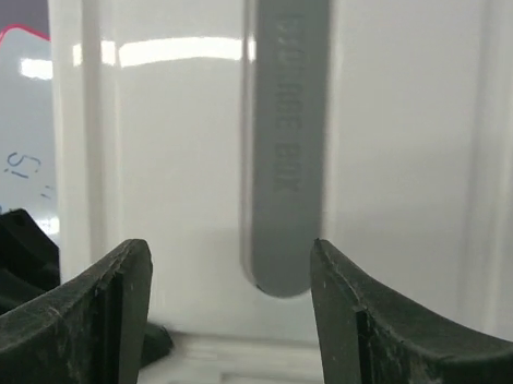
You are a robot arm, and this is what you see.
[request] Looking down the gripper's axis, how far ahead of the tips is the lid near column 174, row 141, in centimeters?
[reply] Approx. 6.2 cm.
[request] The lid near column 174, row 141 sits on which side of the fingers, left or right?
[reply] Left, as far as I can tell.
